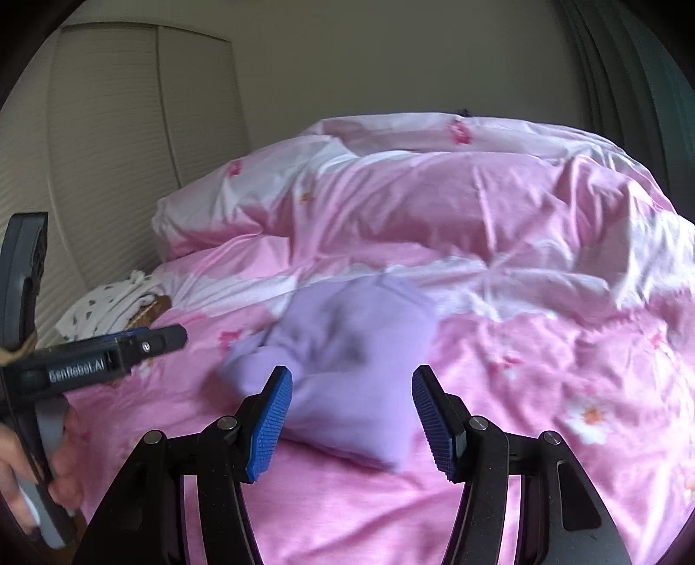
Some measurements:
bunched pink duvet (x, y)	(456, 204)
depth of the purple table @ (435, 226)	Can't see any purple table.
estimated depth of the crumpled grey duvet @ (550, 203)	No crumpled grey duvet visible.
